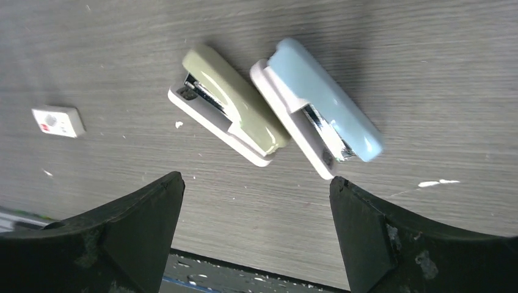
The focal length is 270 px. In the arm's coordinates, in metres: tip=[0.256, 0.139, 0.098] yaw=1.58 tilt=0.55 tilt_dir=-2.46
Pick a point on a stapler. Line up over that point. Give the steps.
Stapler: at (335, 134)
Going straight down, the gripper lands at: (285, 135)
Error right in the image ≈ 0.036 m
Error up in the image ≈ 0.006 m
Image right, in the arm's axes = (cos(yaw), sin(yaw)) = (cos(1.58), sin(1.58)) = (-0.009, 1.000)
Image up, in the arm's axes = (-sin(yaw), cos(yaw)) = (-1.000, -0.009)
Move = error right × image right + error up × image up = 0.036 × (-0.009, 1.000) + 0.006 × (-1.000, -0.009) = (-0.006, 0.036) m
Target = tip + move = (0.256, 0.139) + (-0.006, 0.036) = (0.250, 0.175) m
Length of the move = √((-0.006)² + 0.036²) = 0.036 m
Lined up to begin with (within 0.02 m)? 0.036 ≥ 0.02, so no
